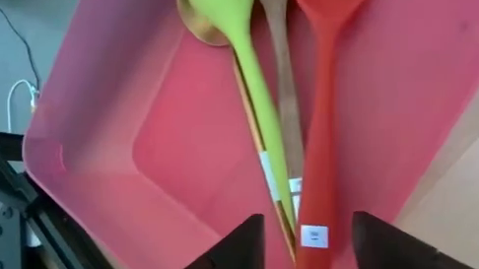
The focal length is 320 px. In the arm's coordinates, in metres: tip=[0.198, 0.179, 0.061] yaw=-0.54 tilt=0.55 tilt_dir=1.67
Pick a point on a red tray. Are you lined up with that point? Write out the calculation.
Red tray: at (141, 158)
Going straight down, the gripper lands at: (332, 214)
Gap right in the picture ≈ -0.140 m
Gap up in the picture ≈ 0.036 m
Picture right, in the arm's axes = (cos(yaw), sin(yaw)) = (cos(-0.54), sin(-0.54)) = (0.858, -0.514)
Picture up, in the arm's axes = (-sin(yaw), cos(yaw)) = (0.514, 0.858)
Move = gap right * picture right + gap up * picture up = -0.140 * (0.858, -0.514) + 0.036 * (0.514, 0.858) = (-0.102, 0.103) m
Target = tip + move = (0.198, 0.179) + (-0.102, 0.103) = (0.096, 0.282) m
Distance to move = sqrt((-0.102)^2 + 0.103^2) = 0.145 m
Lined up (within 0.02 m)? 0.145 >= 0.02, so no
